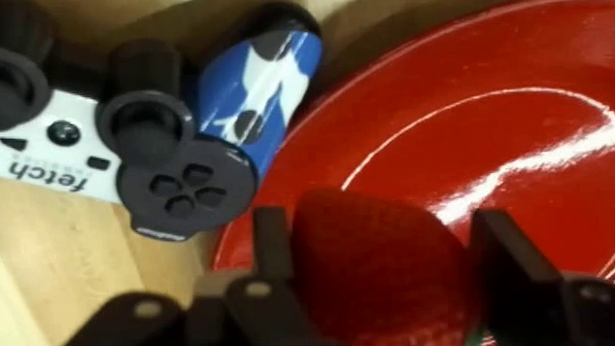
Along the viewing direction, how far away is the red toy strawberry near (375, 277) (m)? Close to 0.145 m.
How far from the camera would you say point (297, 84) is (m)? The depth is 0.235 m.
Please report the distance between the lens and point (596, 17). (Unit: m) Somewhere near 0.259 m.
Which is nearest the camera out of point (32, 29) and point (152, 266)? Closer: point (32, 29)
